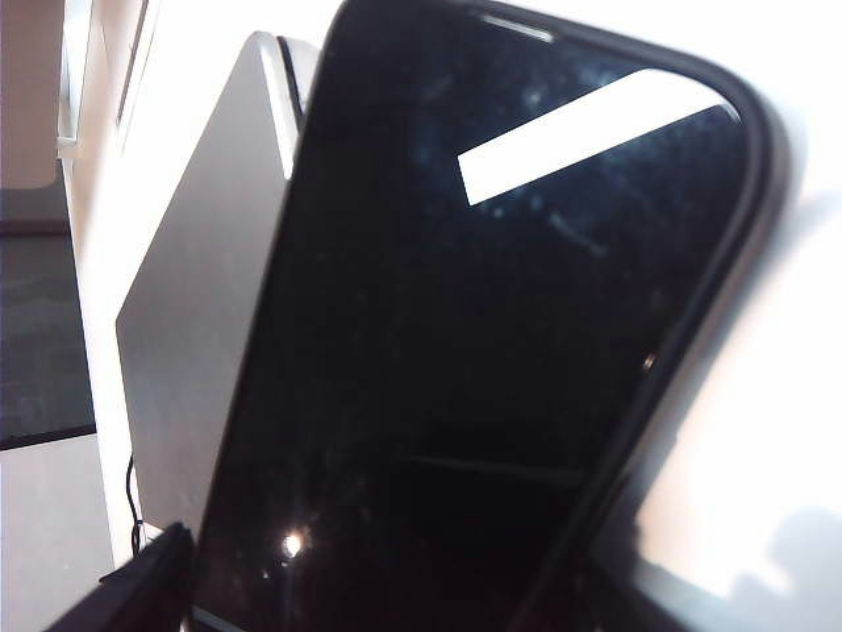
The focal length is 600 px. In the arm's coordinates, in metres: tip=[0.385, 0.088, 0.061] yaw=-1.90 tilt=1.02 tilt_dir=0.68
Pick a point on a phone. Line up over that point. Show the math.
Phone: pixel (500, 342)
Where the gripper would land: (417, 533)
Offset right in the picture ≈ 0.016 m
Offset up in the picture ≈ 0.034 m
Picture right, in the arm's axes = (cos(yaw), sin(yaw)) = (cos(-1.90), sin(-1.90)) = (-0.323, -0.946)
Picture up, in the arm's axes = (-sin(yaw), cos(yaw)) = (0.946, -0.323)
Move = offset right * picture right + offset up * picture up = 0.016 * (-0.323, -0.946) + 0.034 * (0.946, -0.323) = (0.027, -0.026) m
New position = tip + move = (0.385, 0.088) + (0.027, -0.026) = (0.412, 0.062) m
Distance to move = sqrt(0.027^2 + (-0.026)^2) = 0.037 m
Lined up to begin with (within 0.02 m)? 0.037 >= 0.02, so no
